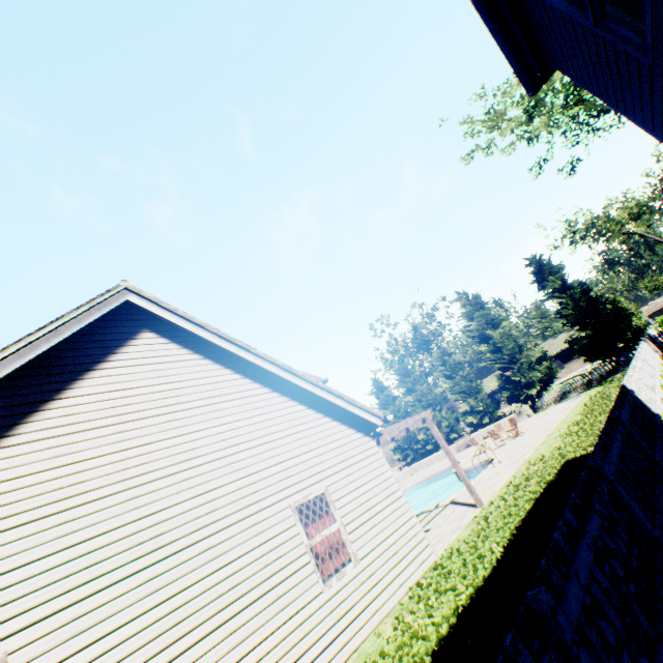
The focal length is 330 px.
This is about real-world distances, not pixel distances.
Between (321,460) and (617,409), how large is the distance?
240 inches

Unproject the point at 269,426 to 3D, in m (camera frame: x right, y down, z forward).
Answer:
(-1.37, 2.11, 7.36)

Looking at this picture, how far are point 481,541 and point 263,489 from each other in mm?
4947

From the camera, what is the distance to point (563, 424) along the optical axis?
661 inches

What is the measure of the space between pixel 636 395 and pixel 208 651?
10722 mm

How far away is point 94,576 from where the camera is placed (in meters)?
4.45

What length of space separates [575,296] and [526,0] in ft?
99.5

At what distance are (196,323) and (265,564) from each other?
485 centimetres

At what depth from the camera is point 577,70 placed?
202 inches

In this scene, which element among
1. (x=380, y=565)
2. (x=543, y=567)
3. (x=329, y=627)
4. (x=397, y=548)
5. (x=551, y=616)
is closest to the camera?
(x=551, y=616)

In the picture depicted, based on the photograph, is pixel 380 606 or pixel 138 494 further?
pixel 380 606

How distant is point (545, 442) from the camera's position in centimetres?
1460

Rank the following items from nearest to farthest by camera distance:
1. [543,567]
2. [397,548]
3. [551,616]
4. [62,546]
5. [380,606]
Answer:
1. [551,616]
2. [543,567]
3. [62,546]
4. [380,606]
5. [397,548]

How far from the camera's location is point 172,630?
456 cm

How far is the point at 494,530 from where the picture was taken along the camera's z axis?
7344mm

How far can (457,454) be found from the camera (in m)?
31.2

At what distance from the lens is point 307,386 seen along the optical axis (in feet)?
26.7

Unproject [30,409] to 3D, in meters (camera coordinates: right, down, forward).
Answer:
(-4.66, 1.21, 5.14)

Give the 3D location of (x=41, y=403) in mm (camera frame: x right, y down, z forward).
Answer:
(-4599, 1144, 5266)

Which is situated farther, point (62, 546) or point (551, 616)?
point (62, 546)

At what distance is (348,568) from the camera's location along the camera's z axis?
6.48 meters

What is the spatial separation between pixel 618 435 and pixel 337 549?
5582 mm
